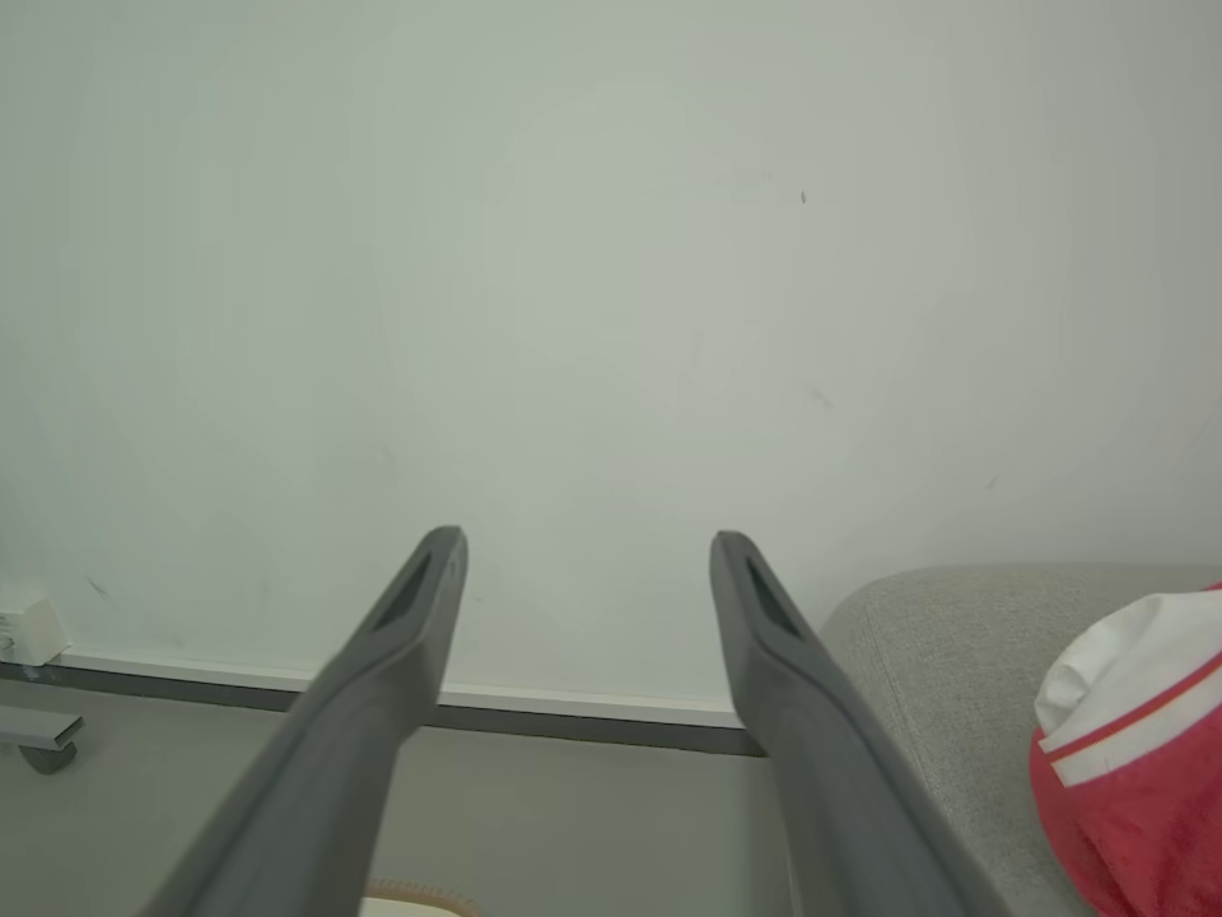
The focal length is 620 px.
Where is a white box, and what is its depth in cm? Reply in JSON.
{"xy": [17, 613], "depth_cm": 81.0}
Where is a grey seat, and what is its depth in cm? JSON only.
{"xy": [945, 638], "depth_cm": 38.2}
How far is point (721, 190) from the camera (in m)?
0.50
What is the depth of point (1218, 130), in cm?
41.8
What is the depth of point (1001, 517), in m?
0.57
